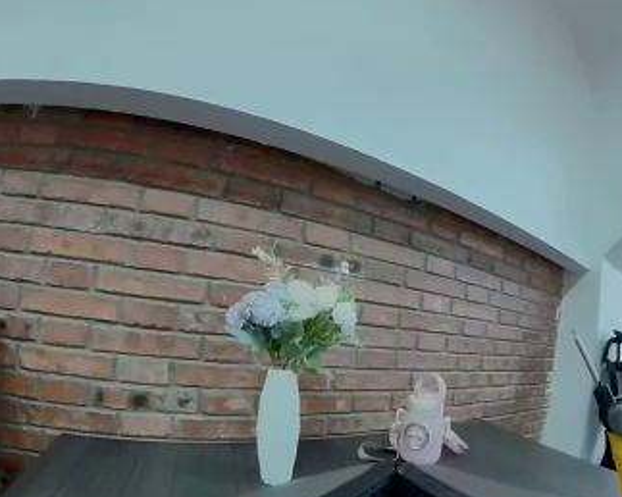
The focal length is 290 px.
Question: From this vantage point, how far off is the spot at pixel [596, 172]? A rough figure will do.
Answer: Around 38 inches.

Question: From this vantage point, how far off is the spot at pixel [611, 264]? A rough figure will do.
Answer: Around 35 inches.

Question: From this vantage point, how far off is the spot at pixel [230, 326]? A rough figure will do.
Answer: Around 18 inches.

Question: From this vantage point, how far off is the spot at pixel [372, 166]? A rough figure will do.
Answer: Around 27 inches.

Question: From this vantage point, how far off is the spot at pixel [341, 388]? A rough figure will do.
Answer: Around 26 inches.

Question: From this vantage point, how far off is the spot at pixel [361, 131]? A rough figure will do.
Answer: Around 25 inches.

